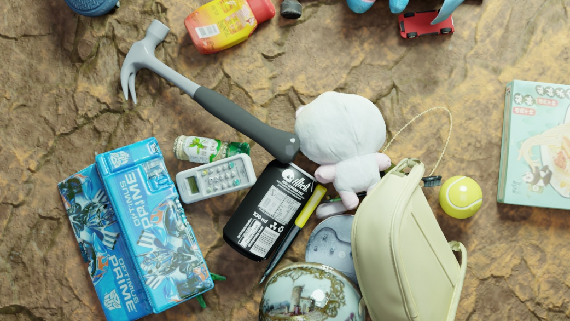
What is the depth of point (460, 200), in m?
0.734
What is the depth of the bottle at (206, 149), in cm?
76.2
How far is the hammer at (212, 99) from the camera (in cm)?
73.9
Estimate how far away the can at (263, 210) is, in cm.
74.2
